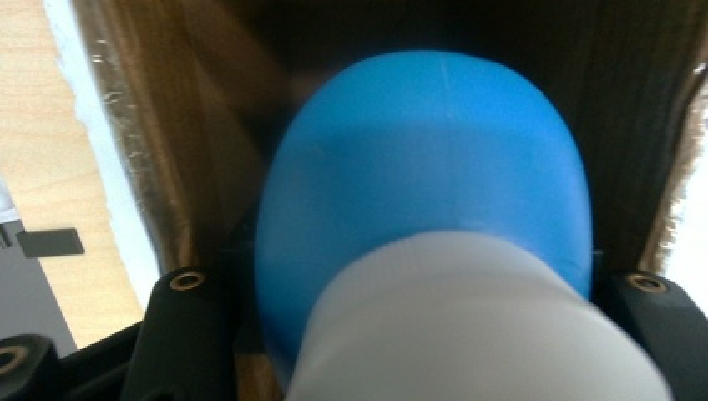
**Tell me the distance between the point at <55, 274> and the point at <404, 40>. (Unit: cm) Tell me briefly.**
Just about 30.4 cm.

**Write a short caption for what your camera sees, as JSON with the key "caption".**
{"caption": "A blue object with a pale grey top between black gripper jaws, above a dark brown interior"}

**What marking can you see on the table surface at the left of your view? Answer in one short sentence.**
The pale table surface has a light wood grain.

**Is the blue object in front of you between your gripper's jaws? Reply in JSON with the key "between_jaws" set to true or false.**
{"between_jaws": true}

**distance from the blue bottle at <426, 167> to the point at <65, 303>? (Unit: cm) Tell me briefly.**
I get 33.3 cm.

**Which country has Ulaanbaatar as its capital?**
Mongolia

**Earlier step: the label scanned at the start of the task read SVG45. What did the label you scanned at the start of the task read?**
SVG45

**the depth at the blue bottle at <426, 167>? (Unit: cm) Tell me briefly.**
7.2 cm.

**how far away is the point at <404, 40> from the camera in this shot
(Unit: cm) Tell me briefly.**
Roughly 21.1 cm from the viewpoint.

